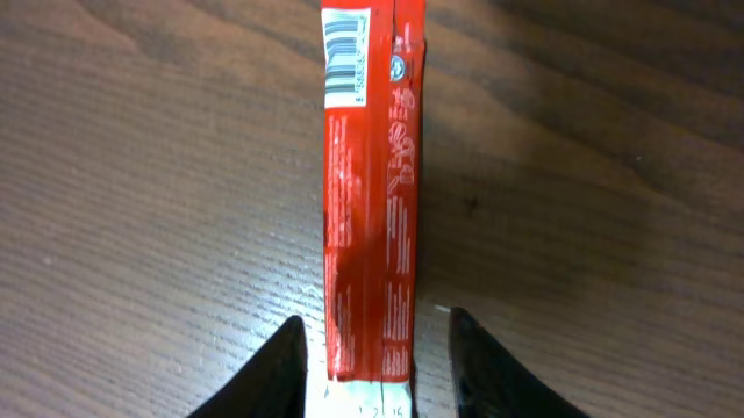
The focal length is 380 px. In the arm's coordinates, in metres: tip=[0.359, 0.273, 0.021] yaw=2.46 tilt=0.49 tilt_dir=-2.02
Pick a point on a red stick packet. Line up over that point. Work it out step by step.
Red stick packet: pixel (370, 221)
Where the gripper would land: (376, 323)
Gap right in the picture ≈ -0.002 m
Gap up in the picture ≈ 0.032 m
Picture right, in the arm's axes = (cos(yaw), sin(yaw)) = (cos(2.46), sin(2.46)) = (-0.777, 0.630)
Picture up, in the arm's axes = (-sin(yaw), cos(yaw)) = (-0.630, -0.777)
Move = gap right * picture right + gap up * picture up = -0.002 * (-0.777, 0.630) + 0.032 * (-0.630, -0.777) = (-0.019, -0.026) m
New position = tip + move = (0.359, 0.273) + (-0.019, -0.026) = (0.340, 0.247) m
Length of the move = sqrt((-0.019)^2 + (-0.026)^2) = 0.032 m
Lined up before the move (within 0.02 m)? 0.032 >= 0.02, so no
